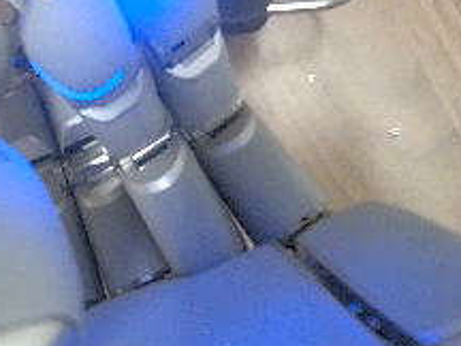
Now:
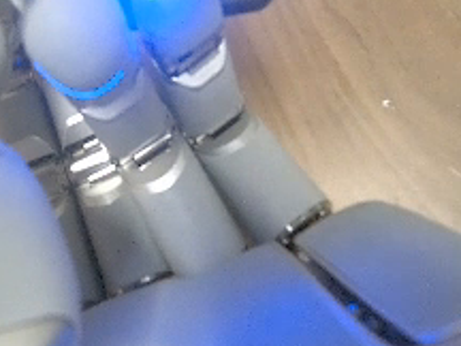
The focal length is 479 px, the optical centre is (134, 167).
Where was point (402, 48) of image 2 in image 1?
[332, 18]
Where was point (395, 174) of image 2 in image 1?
[315, 150]
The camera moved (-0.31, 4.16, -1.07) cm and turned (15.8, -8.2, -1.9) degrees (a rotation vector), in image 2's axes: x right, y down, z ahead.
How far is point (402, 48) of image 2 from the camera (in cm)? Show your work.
In image 1: (332, 18)
Lens distortion: small, but non-square pixels can throw off triangulation
Depth by eye ~ 17.9 cm
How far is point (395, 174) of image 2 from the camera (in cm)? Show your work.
In image 1: (315, 150)
Lens distortion: small
With the camera's turn undone = (315, 150) rotated by (-15.8, 8.2, 1.9) degrees = (404, 296)
Shift in y = 296 - 174 = 122 px
Pixels from centre = 296 - 167 = 129 px
Depth = (focal length * move down - pixels from centre * move ahead) / shift = (479 * 4.16 - 129 * (-1.07)) / 122 = (1992.64 - (-138.03)) / 122 = 2130.67 / 122 = 17.5 cm
